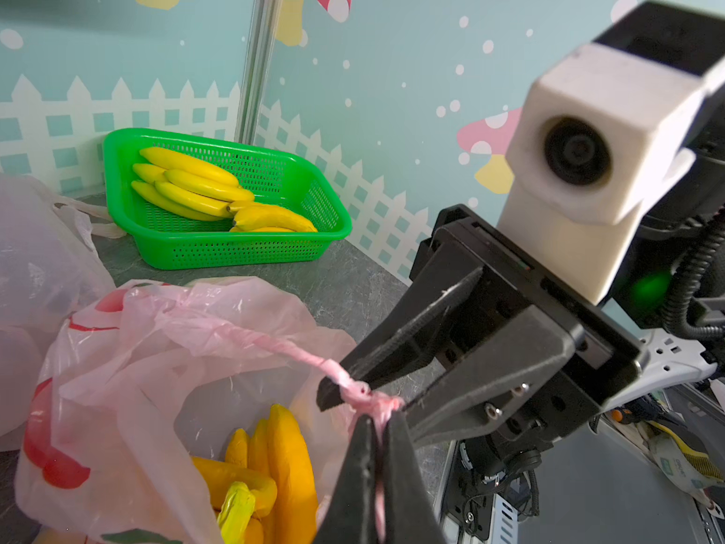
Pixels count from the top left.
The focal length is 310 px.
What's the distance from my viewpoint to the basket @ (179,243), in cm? 45.1 centimeters
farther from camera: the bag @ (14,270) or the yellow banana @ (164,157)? the yellow banana
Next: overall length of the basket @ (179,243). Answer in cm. 38.2 centimeters
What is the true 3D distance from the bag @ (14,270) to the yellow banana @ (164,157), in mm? 361 millimeters
